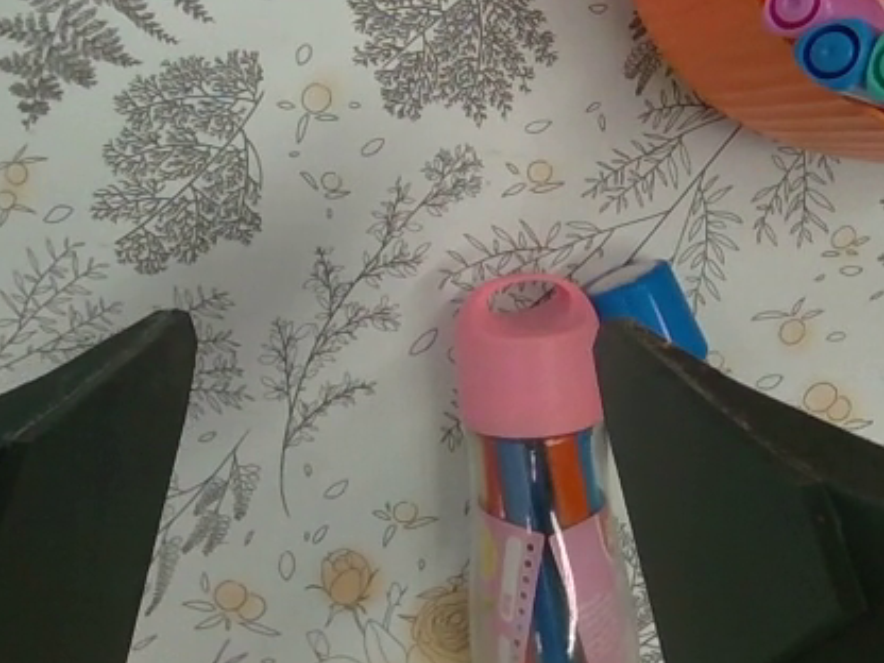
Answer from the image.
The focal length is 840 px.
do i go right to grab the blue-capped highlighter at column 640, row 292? yes
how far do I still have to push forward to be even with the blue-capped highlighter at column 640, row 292 2.2 inches
